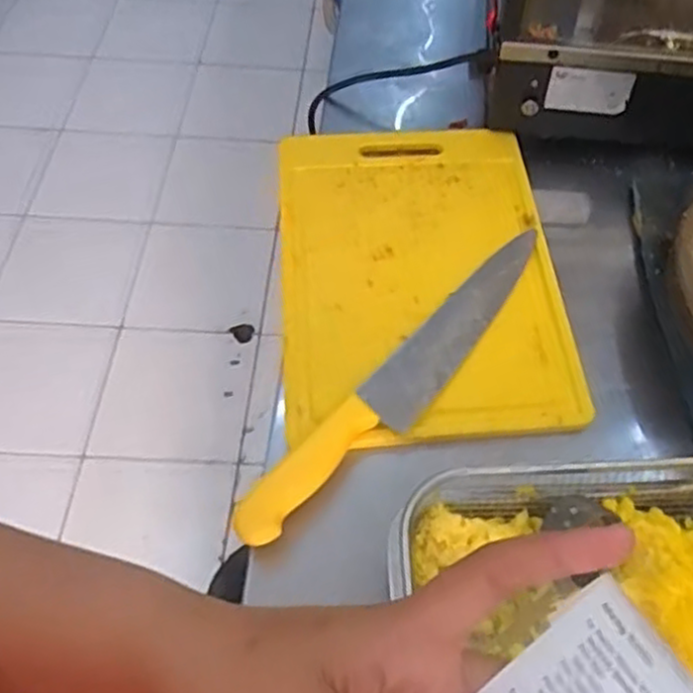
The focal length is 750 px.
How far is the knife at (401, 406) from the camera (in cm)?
60.0
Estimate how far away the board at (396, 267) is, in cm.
67.6
